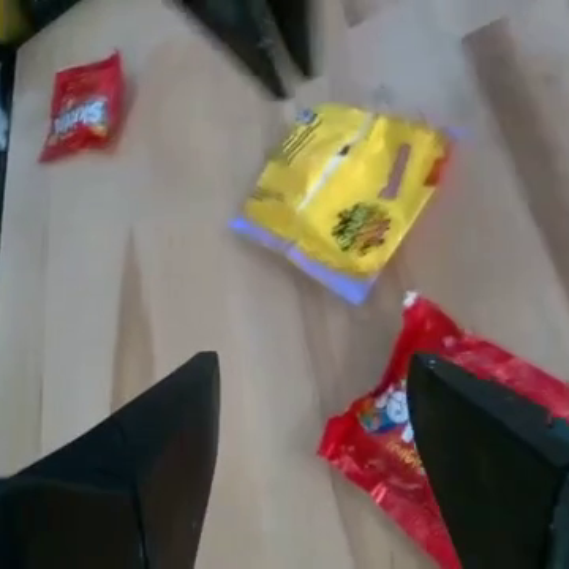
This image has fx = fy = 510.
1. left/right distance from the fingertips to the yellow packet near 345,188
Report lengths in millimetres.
21 mm right, more or less.
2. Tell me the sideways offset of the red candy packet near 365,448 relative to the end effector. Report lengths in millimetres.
23 mm right, more or less.
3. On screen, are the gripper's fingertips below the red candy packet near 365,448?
No.
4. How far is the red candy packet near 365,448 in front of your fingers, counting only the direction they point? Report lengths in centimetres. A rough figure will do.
I'd say 6 cm.
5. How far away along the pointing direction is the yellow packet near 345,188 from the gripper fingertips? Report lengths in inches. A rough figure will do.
The yellow packet near 345,188: 5 in.
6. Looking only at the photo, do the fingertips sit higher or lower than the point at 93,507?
In the photo, the fingertips appear higher than the point at 93,507.
